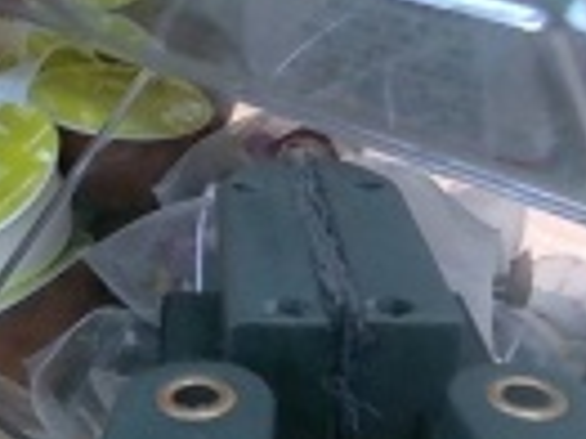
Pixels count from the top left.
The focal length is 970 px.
(1) in the picture how much farther away pixel (458, 136) is than pixel (270, 266)
Solution: about 8.1 centimetres
(2) in the picture how much farther away pixel (73, 360) is than pixel (284, 55)
Solution: about 5.3 centimetres
(3) Looking at this photo, what's the depth of pixel (422, 347)?
Solution: about 8.2 centimetres
(4) Where along the depth axis is pixel (158, 127), counting from the camera?
Solution: about 26.4 centimetres
(5) What's the as-the-crow-flies distance from pixel (284, 55) to pixel (158, 127)?
Solution: about 8.0 centimetres
(6) How far is pixel (458, 136) from pixel (73, 360)?
Solution: about 12.3 centimetres
(7) From the viewpoint of this shot, is pixel (154, 288) under 10 centimetres away?
Solution: nope
